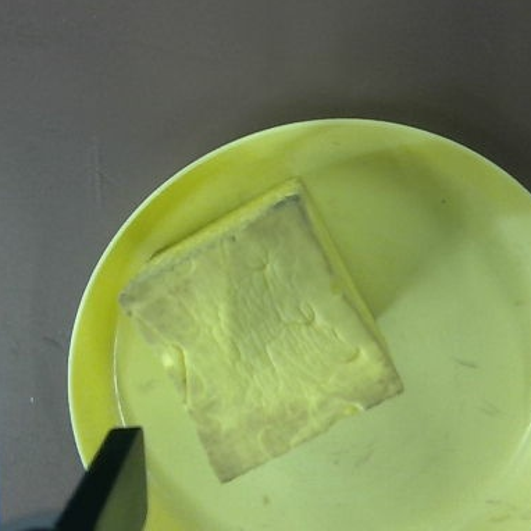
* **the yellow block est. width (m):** 0.055
